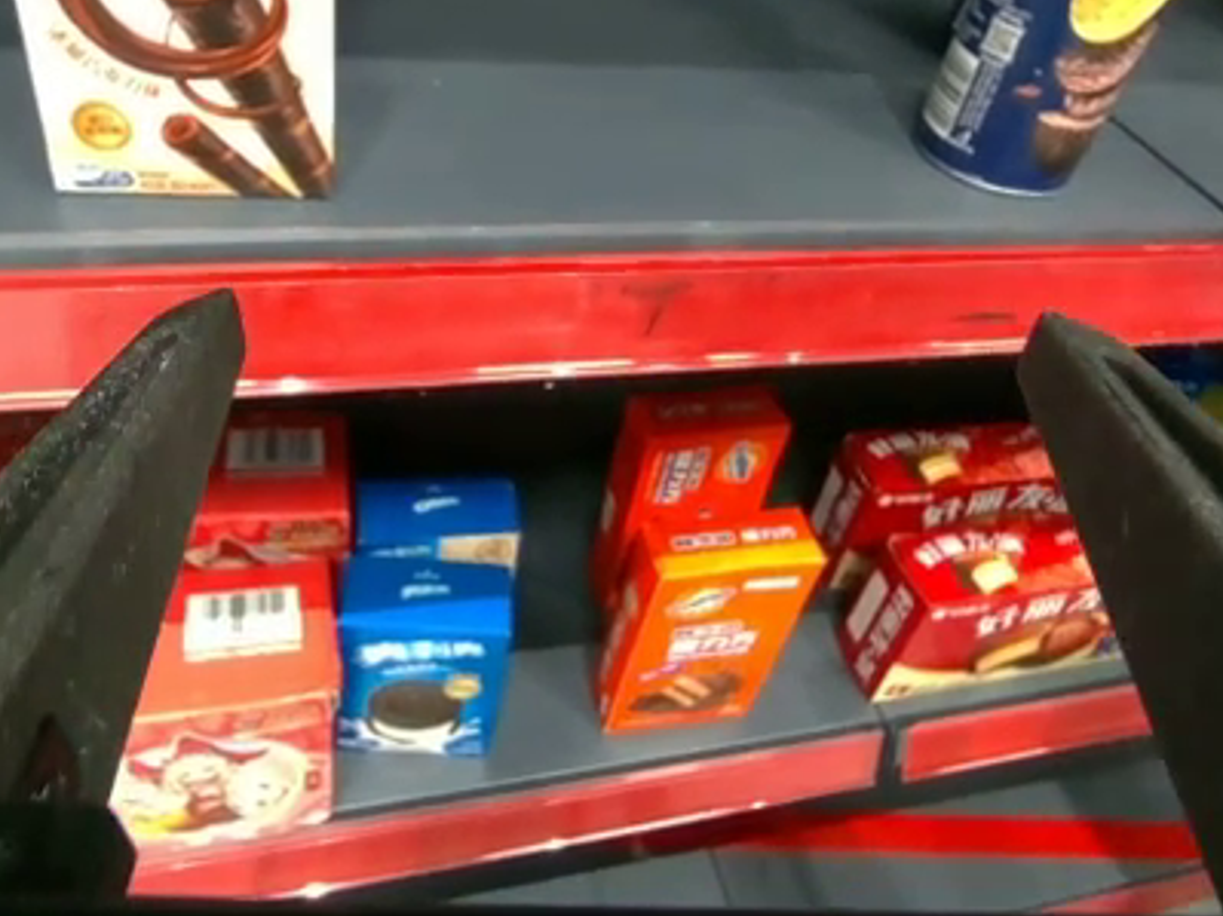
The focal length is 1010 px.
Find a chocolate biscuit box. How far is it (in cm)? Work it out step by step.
Pixel: (170, 13)
Opposite edges: (16, 13), (335, 13)
Span in the image = 335 - 16 = 319 px
Actual span ≈ 8.6 cm
Distance from the camera = focal length * actual span / span in the image = 1010 * 8.6 / 319 = 27.2 cm
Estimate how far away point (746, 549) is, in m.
0.58
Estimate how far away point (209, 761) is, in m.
0.51
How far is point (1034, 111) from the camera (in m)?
0.38
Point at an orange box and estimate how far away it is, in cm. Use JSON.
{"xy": [706, 595], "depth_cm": 57.9}
